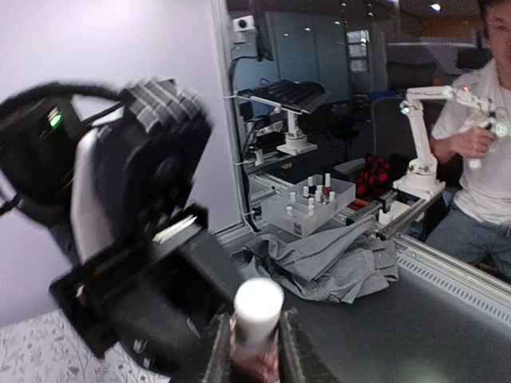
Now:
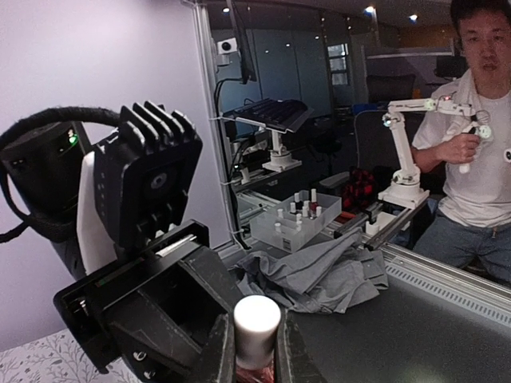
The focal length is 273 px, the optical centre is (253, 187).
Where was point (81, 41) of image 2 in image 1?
[92, 17]
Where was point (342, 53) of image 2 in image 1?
[362, 40]
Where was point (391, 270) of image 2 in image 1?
[402, 262]
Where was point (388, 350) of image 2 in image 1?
[394, 345]
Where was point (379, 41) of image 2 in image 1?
[400, 28]
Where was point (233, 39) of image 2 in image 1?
[250, 16]
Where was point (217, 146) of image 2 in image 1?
[231, 125]
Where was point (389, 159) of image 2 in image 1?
[405, 148]
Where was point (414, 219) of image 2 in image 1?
[428, 210]
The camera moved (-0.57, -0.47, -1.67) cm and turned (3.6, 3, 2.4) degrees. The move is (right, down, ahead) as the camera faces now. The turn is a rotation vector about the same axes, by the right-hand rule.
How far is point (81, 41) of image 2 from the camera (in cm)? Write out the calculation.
In image 1: (92, 17)
Lens distortion: too large to triangulate
Estimated depth ~ 47.4 cm
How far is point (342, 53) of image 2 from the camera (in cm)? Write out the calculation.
In image 1: (362, 40)
Lens distortion: too large to triangulate
Estimated depth ~ 400.3 cm
